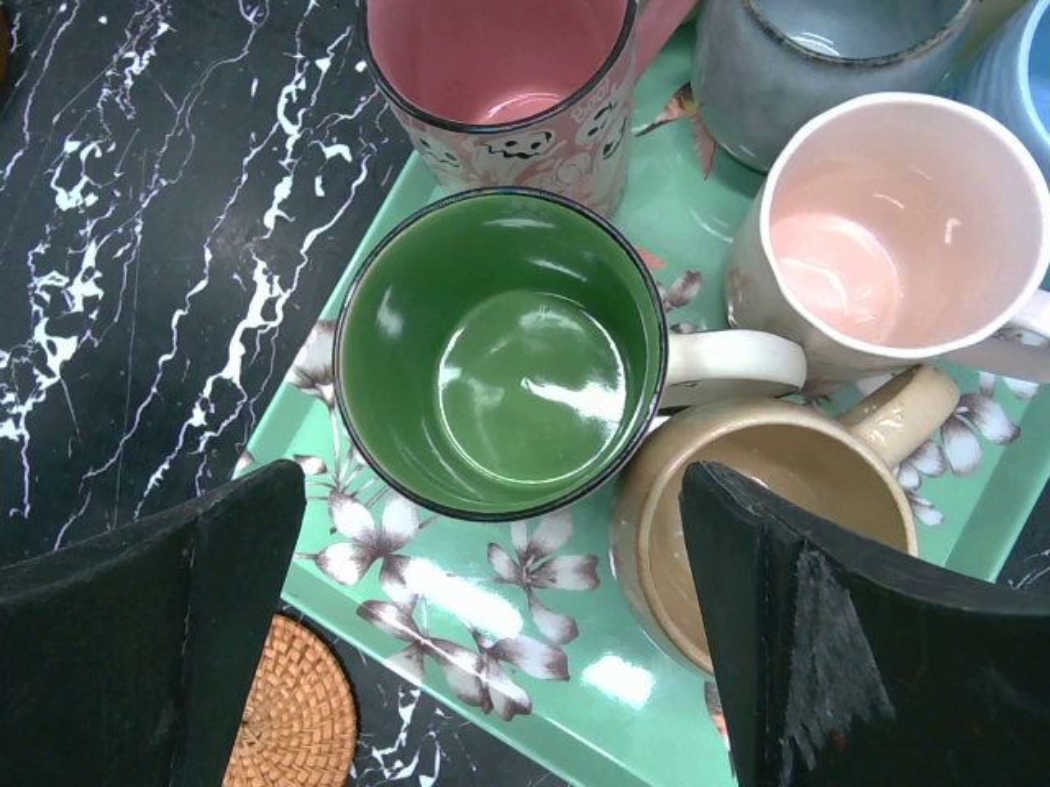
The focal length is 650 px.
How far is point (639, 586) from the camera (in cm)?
20.3
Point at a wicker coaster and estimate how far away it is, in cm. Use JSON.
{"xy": [297, 736], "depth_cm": 29.7}
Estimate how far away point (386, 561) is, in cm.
30.1
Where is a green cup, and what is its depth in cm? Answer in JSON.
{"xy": [504, 345], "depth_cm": 29.1}
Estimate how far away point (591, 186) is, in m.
0.247
